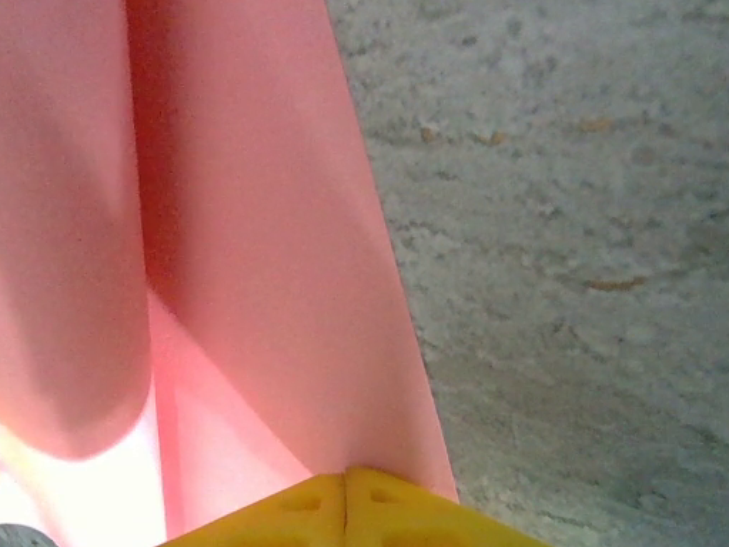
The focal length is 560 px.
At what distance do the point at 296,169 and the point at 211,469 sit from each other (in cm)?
6.8

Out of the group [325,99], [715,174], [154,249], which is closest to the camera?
[715,174]

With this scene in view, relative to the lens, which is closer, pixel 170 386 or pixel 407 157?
pixel 407 157

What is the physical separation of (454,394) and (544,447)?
1.3 centimetres

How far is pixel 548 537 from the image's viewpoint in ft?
0.244

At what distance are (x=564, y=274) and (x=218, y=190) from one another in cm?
5.3

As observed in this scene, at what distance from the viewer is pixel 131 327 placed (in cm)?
10.5

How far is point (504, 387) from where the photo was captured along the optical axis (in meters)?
0.072

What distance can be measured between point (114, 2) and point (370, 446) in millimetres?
81

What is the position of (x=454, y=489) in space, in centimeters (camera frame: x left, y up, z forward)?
(-1.3, -3.2, 8.1)

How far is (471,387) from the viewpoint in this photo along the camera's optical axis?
7.5 centimetres

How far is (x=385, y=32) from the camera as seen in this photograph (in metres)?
0.067

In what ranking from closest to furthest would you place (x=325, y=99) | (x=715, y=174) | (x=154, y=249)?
1. (x=715, y=174)
2. (x=325, y=99)
3. (x=154, y=249)

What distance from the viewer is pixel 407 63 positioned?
0.219 feet

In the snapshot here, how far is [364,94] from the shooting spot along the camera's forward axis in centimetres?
7.1

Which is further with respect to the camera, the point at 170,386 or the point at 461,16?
the point at 170,386

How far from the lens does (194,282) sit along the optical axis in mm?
97

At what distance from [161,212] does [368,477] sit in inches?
2.23

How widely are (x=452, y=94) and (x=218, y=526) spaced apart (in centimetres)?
6.1

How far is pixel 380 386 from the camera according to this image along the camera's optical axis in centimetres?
8.2

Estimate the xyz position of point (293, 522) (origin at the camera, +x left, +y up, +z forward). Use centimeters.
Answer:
(0.9, -3.3, 7.2)

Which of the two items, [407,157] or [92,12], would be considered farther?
[92,12]

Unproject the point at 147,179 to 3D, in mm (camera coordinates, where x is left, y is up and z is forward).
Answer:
(38, 16, 95)
